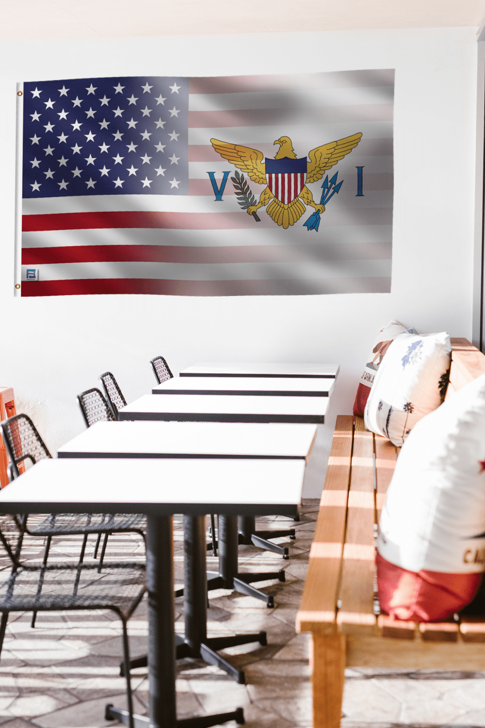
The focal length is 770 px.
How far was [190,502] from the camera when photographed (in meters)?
2.17

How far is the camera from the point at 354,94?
16.5ft

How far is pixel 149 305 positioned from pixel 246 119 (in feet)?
4.71

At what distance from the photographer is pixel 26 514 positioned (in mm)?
2591

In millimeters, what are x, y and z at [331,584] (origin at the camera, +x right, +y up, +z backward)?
(276, -683, -2425)

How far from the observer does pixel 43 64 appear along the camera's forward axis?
5.32 m

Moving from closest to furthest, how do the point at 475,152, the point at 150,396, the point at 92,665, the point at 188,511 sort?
1. the point at 188,511
2. the point at 92,665
3. the point at 150,396
4. the point at 475,152

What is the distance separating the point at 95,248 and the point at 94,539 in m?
2.01

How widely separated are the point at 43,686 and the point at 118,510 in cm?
111

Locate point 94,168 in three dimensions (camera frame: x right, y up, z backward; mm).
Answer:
(-1032, 1360, -5347)

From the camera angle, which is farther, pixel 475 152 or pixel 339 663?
pixel 475 152

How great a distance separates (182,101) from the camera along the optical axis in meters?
5.21

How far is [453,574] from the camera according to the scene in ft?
7.10

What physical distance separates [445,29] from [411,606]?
13.1 feet

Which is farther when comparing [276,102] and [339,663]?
[276,102]

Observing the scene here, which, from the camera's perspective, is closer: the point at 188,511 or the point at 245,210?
the point at 188,511

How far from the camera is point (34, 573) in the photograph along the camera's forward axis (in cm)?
276

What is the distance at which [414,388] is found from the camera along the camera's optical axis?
3746mm

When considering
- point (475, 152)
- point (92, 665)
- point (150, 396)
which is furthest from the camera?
point (475, 152)

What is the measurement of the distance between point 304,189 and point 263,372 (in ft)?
4.37

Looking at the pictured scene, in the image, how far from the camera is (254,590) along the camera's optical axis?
3613 mm

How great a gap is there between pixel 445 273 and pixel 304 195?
3.54 feet

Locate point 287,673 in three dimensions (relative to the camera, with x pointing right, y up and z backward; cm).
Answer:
(17, -116, -295)
